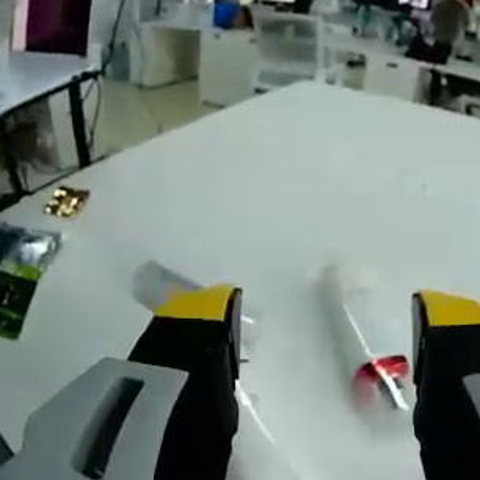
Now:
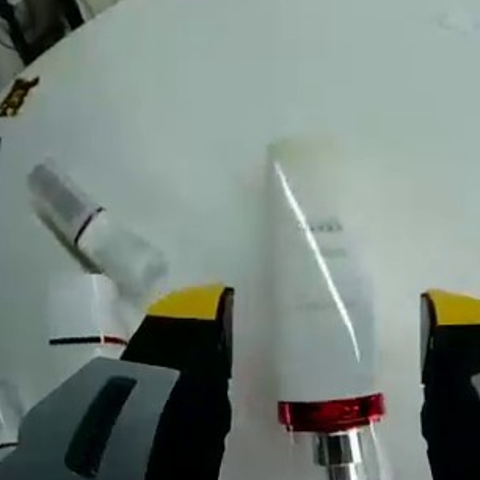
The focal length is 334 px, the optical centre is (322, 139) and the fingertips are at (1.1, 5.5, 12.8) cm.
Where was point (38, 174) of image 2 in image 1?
[150, 271]
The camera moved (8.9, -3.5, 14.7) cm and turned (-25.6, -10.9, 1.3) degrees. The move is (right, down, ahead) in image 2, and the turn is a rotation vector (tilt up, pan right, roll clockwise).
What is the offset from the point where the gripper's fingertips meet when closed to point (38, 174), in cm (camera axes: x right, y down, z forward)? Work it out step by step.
Match in image 1: (150, 271)
Lens distortion: too large to triangulate
Estimated depth ≈ 15.9 cm
Right of the camera ≈ -18.8 cm
Down from the camera ≈ 2.3 cm
Offset = (right, down, depth) − fingertips = (-18.8, 2.3, 15.9) − (1.1, 5.5, 12.8) = (-19.9, -3.2, 3.1) cm
Between the fingers? no
